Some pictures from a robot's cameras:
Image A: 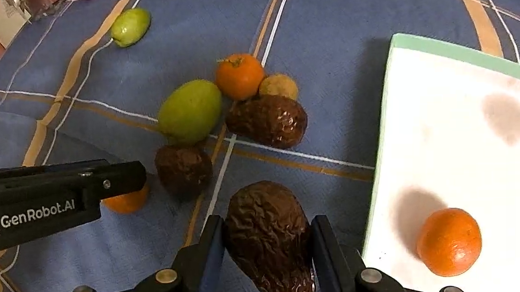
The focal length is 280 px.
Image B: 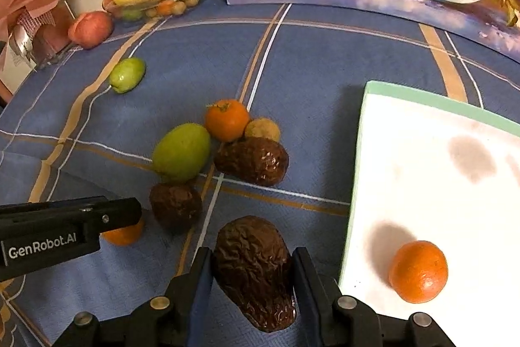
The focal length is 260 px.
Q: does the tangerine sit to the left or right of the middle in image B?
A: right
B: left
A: A
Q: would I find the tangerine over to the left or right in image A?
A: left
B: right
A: B
